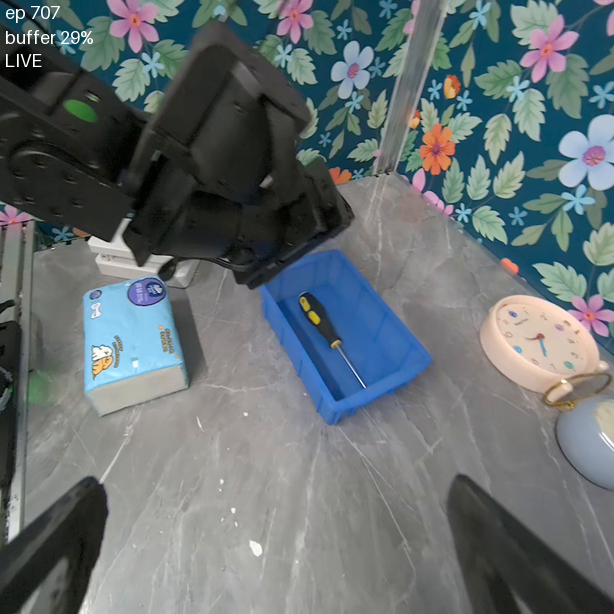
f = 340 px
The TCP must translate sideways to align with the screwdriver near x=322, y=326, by 7.2 cm right.
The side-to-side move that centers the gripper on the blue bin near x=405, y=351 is 15.6 cm right.
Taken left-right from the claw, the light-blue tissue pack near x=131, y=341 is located 14.8 cm left.
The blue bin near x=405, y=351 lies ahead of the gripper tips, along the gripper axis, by 26.1 cm.
